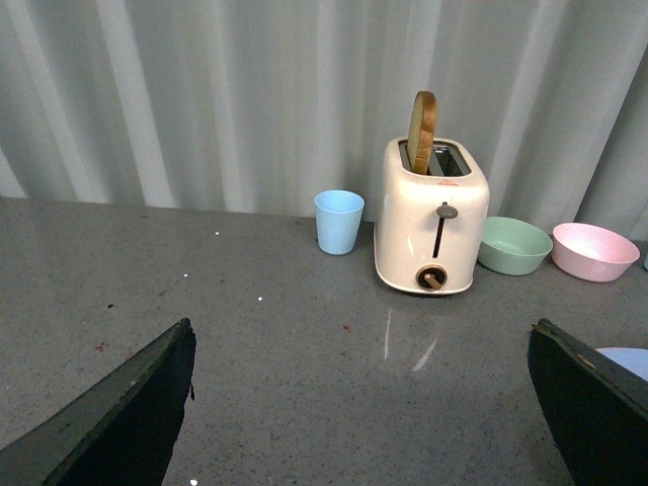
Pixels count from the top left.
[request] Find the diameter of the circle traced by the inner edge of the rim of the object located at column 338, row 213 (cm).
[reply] 7
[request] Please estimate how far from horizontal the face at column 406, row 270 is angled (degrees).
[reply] 90
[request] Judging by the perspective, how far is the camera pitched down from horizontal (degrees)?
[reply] 31
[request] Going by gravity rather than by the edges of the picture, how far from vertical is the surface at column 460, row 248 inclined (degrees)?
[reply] 1
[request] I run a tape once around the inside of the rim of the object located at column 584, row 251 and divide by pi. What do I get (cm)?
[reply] 11
